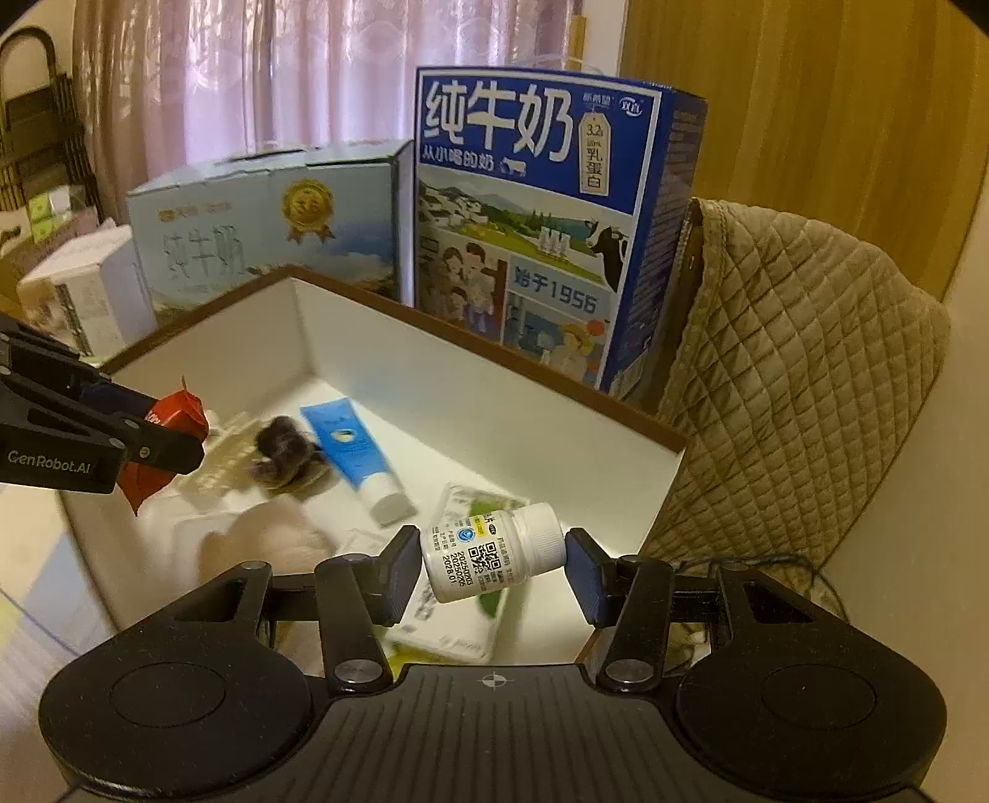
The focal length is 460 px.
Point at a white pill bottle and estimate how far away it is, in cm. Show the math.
Position in the image: (471, 556)
Edge pixels: (425, 568), (562, 532)
Size in pixels = √((562 - 425)² + (568 - 532)²) = 142 px
Actual size ≈ 4.2 cm
Distance = focal length × actual size / size in pixels = 460 × 4.2 / 142 = 13.6 cm
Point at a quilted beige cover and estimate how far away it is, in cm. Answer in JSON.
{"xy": [808, 364], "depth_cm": 42.0}
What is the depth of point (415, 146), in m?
0.353
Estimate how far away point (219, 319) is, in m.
0.313
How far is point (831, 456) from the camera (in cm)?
49.0
